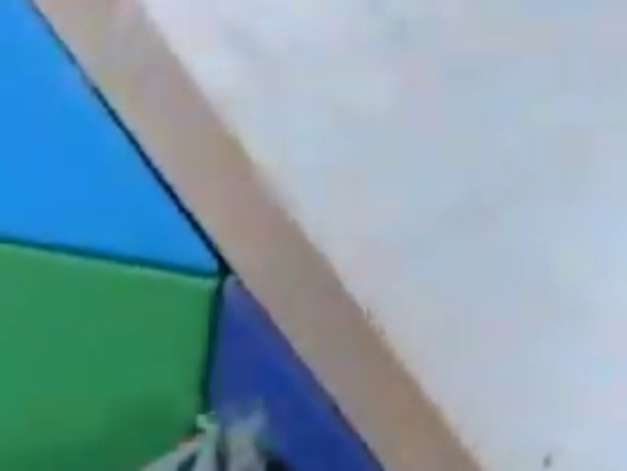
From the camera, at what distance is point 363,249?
0.454 feet

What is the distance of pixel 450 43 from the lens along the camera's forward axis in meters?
0.135

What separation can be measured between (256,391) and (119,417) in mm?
17

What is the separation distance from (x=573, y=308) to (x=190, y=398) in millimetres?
51

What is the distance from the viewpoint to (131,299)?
0.426 feet

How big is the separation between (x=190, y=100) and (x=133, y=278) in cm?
2.3

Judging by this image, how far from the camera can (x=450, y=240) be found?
0.138 m

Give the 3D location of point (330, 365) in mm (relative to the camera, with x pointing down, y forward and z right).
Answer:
(16, 132, 2)

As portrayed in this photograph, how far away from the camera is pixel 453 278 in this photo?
13.9 centimetres

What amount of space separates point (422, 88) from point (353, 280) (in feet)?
0.085

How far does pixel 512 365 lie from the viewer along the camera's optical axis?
14.0 centimetres

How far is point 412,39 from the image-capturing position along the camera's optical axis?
0.135 metres

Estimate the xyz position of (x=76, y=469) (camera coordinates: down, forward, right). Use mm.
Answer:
(29, 133, -30)

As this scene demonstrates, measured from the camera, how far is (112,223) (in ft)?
0.425

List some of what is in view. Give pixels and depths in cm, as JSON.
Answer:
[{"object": "green square", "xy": [67, 379], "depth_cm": 13.1}, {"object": "tray", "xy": [128, 69], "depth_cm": 12.8}]
